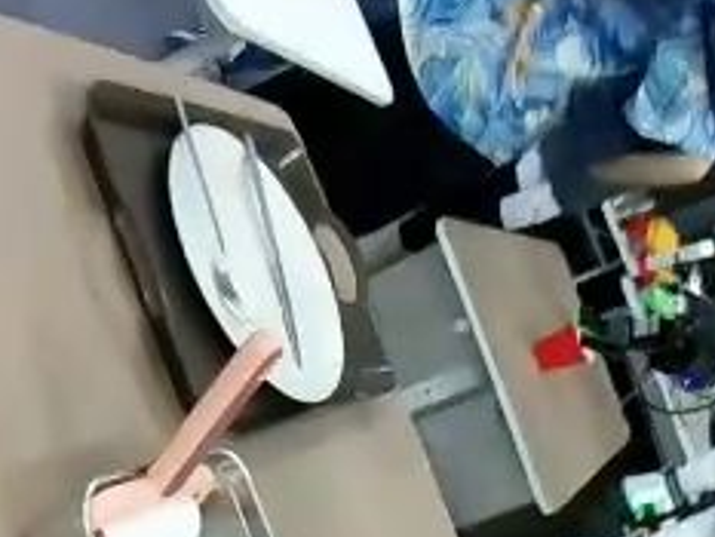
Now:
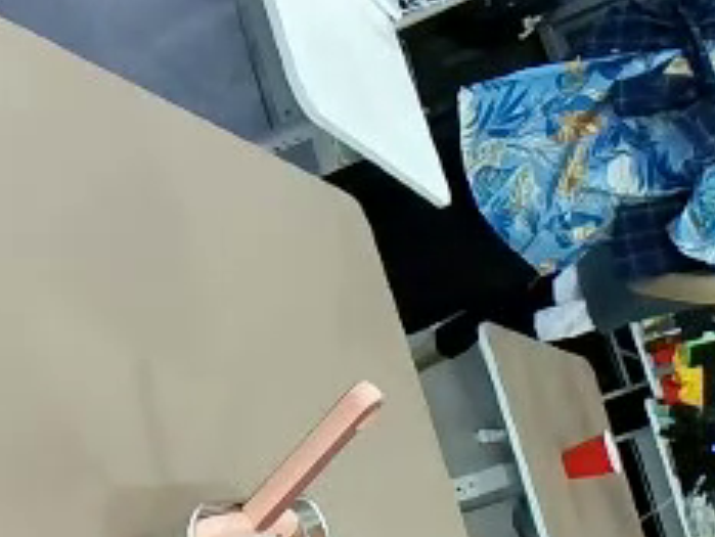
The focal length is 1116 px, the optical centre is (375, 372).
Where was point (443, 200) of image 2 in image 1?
[384, 99]
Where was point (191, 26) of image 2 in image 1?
out of view
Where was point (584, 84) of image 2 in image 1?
out of view
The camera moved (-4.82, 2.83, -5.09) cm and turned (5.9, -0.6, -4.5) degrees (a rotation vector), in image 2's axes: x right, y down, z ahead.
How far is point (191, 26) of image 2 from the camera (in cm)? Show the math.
Match in image 1: out of view, so can't triangulate
Depth ≈ 296.3 cm
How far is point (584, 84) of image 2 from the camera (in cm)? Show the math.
Match in image 1: out of view, so can't triangulate
Depth ≈ 197.6 cm
